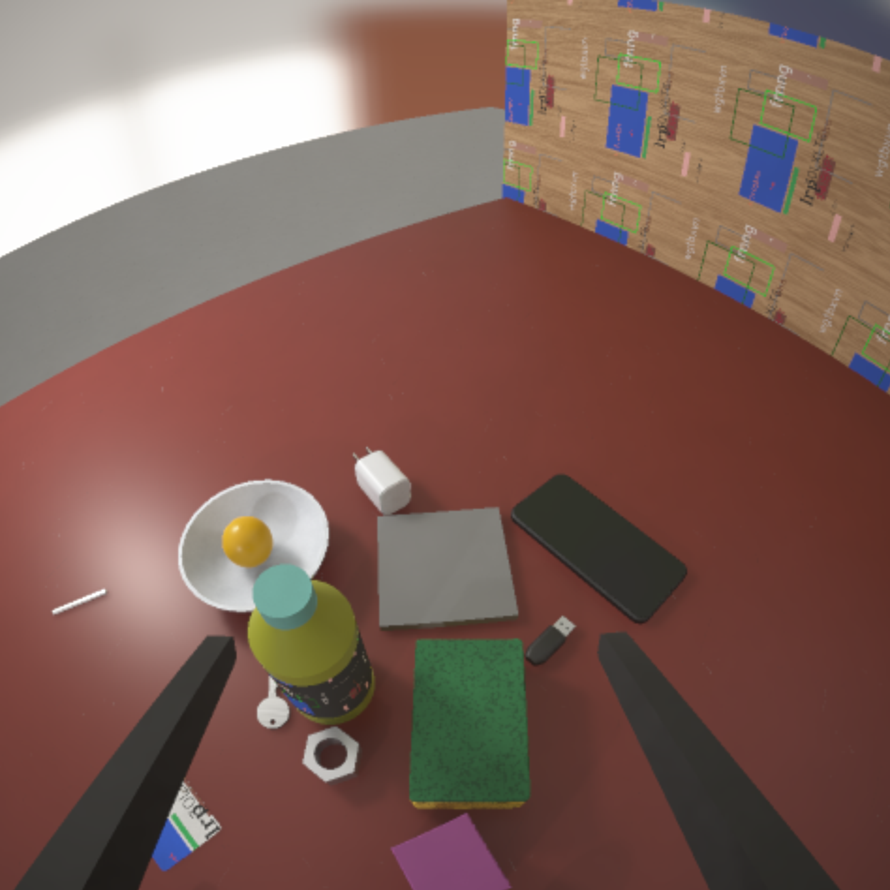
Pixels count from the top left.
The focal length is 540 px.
What left-right shift would put the TCP in line with the nut @ (329, 740)?
=> 2.2 inches to the left
The key sideways from the fingers: how far?
=> 3.8 inches to the left
Please give the horizontal and the vertical move that line up the jaws with the sponge @ (470, 725).
=> 1.1 inches to the right, 5.6 inches down
State the gripper-frame displacement from the fingertips to the block @ (451, 864).
=> 0.5 inches to the right, 6.6 inches down, 2.1 inches forward
In 3D, how far are the fingertips from the USB stick?
=> 10.0 inches
